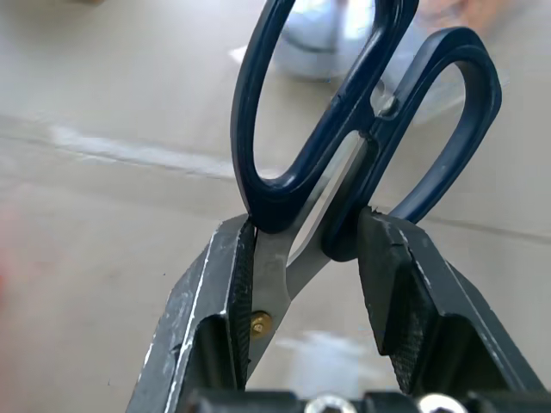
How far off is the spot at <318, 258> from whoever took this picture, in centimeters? ~10.1 cm
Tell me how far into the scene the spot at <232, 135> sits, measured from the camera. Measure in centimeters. ~7.8 cm
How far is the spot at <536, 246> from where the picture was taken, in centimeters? ~20.7 cm
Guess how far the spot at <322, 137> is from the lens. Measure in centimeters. ~8.6 cm
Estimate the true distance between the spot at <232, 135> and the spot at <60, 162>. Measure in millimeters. ~232 mm
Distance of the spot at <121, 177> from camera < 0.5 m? yes
